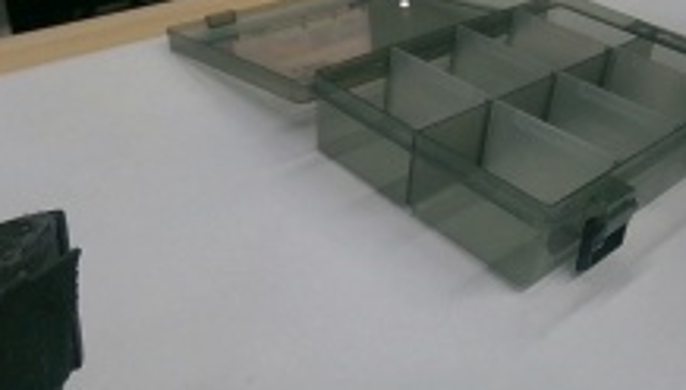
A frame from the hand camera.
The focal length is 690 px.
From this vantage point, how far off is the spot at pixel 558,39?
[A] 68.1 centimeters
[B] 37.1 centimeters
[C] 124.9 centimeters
B

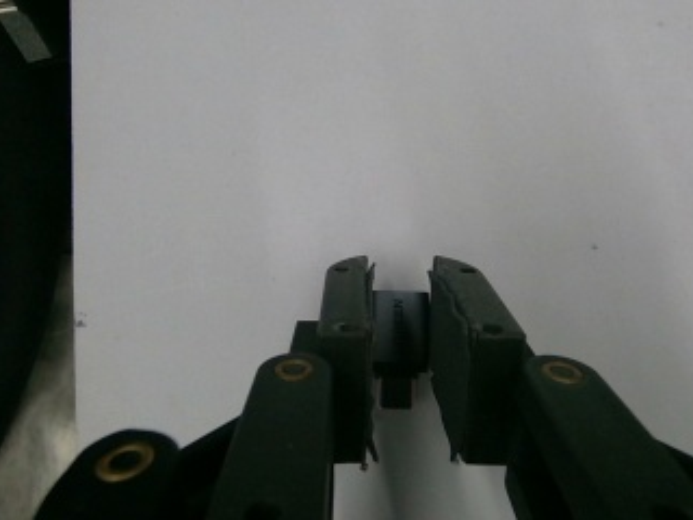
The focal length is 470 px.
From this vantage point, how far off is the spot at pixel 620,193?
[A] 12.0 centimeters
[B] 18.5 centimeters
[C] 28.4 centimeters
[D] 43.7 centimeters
A

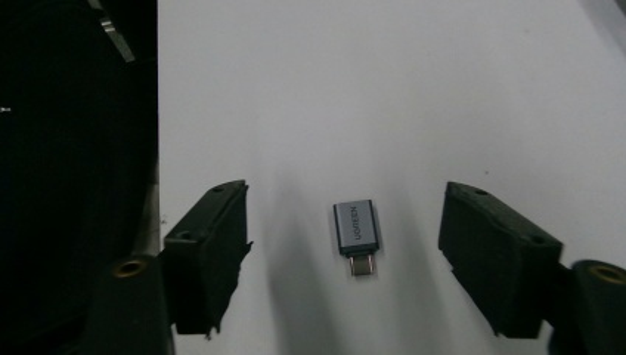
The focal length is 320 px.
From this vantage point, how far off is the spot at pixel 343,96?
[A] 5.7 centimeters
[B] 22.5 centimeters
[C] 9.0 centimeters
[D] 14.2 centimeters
D

